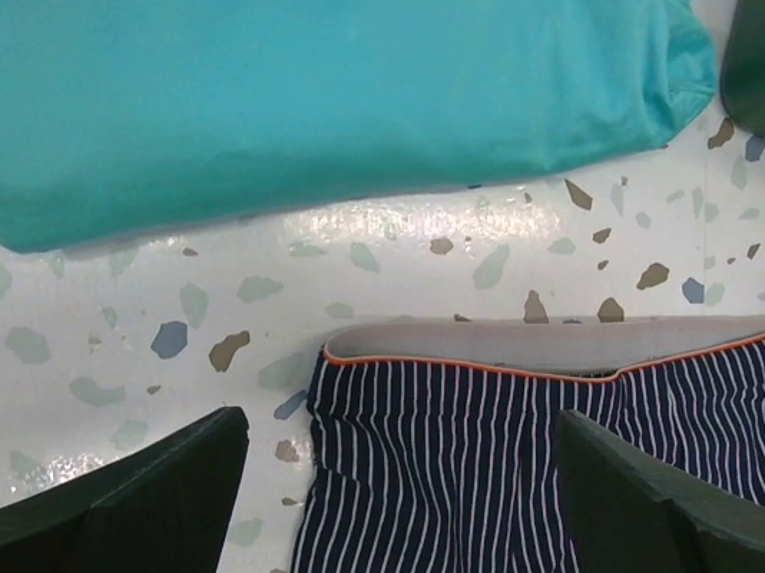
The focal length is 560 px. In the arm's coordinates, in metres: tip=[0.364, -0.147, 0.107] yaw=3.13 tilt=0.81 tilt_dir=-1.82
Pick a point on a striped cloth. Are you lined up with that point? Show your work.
Striped cloth: at (436, 562)
Spot straight below the gripper: (357, 380)
Error right in the image ≈ 0.037 m
Error up in the image ≈ -0.085 m
Image right, in the arm's axes = (cos(yaw), sin(yaw)) = (cos(3.13), sin(3.13)) = (-1.000, 0.012)
Image up, in the arm's axes = (-sin(yaw), cos(yaw)) = (-0.012, -1.000)
Move = error right × image right + error up × image up = 0.037 × (-1.000, 0.012) + (-0.085) × (-0.012, -1.000) = (-0.036, 0.085) m
Goal = tip + move = (0.364, -0.147) + (-0.036, 0.085) = (0.328, -0.062) m
Length of the move = √((-0.036)² + 0.085²) = 0.092 m
Lined up (within 0.02 m)? 0.092 ≥ 0.02, so no
